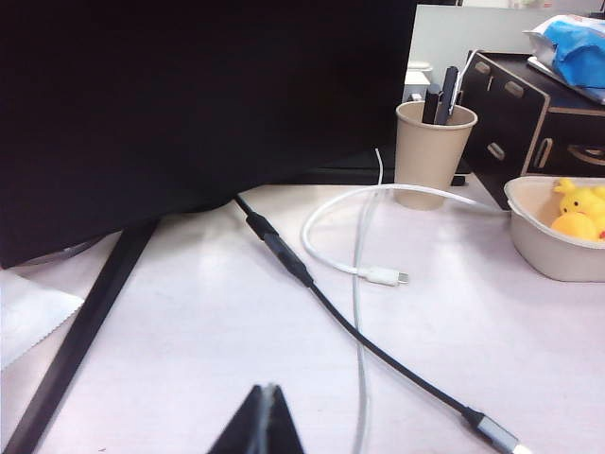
you're the gripper. is the yellow duck doll less than 72 cm from your fingertips? Write 1 for yes and 0 for no. -> 1
